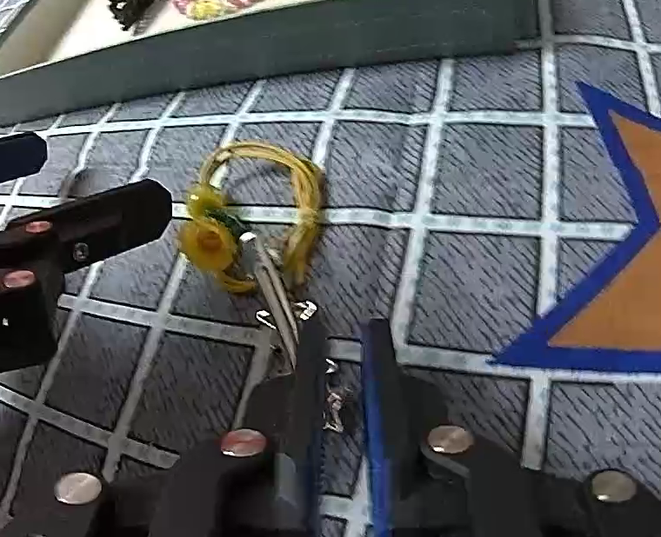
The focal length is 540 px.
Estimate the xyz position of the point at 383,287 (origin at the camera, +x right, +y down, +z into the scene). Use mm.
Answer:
(15, 5, 153)

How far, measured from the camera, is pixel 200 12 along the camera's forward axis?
0.806 feet

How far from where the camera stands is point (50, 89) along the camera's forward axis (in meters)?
0.233

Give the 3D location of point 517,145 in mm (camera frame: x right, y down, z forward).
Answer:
(61, -39, 164)

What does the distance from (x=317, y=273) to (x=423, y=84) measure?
84mm

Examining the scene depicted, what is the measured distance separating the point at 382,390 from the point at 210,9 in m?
0.222

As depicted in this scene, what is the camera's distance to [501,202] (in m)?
0.157

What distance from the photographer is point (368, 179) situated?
17.4cm

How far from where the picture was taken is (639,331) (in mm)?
126

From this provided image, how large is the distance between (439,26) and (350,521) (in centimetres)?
16.6

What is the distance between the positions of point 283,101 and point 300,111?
1.2cm

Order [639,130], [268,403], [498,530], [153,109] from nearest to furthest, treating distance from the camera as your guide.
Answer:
1. [498,530]
2. [268,403]
3. [639,130]
4. [153,109]

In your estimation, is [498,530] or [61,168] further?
[61,168]

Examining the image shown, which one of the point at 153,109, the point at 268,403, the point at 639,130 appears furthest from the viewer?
the point at 153,109

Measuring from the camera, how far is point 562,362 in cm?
12.8

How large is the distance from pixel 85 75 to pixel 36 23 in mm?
122

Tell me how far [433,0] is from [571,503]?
16.3cm

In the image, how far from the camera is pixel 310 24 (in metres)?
0.186

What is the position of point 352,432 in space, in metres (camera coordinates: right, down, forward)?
(0.006, 0.043, 0.136)

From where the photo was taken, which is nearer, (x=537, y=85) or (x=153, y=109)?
(x=537, y=85)

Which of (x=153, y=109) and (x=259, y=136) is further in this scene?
(x=153, y=109)

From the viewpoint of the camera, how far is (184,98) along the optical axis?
225mm

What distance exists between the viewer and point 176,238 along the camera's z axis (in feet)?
0.607
